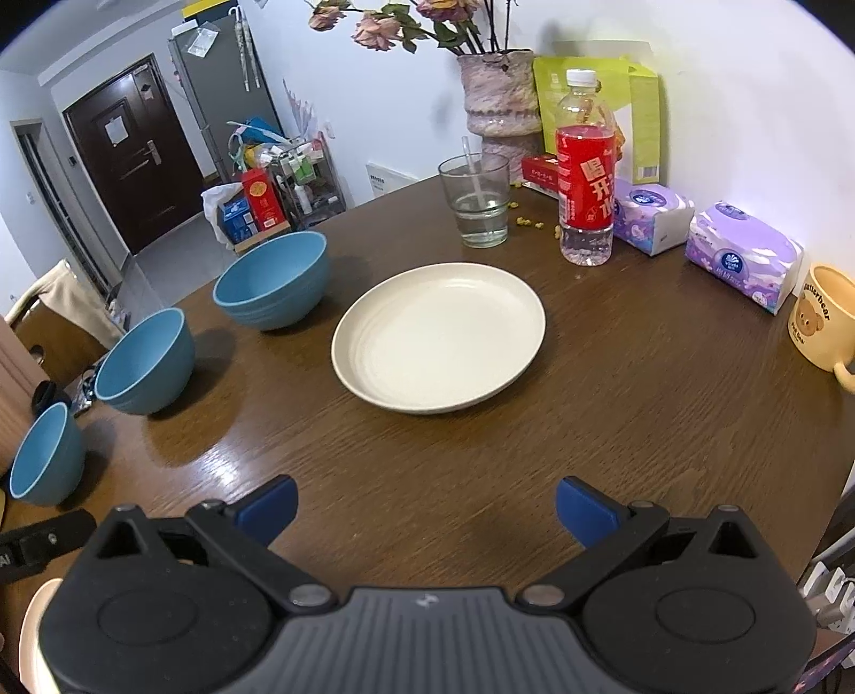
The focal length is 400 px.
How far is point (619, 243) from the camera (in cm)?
44.9
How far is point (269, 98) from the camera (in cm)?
217.5
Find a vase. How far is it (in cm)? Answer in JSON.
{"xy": [500, 95], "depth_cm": 48.8}
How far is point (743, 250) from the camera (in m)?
0.314
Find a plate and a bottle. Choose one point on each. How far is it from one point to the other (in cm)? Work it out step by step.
Plate: pixel (437, 338), depth ≈ 38.1 cm
Bottle: pixel (586, 126), depth ≈ 30.7 cm
Offset across the image ≈ 25.5 cm
Depth offset = 38.1 − 30.7 = 7.4 cm
Total distance = √(offset across the image² + depth offset²) = √(25.5² + 7.4²) = 26.6 cm
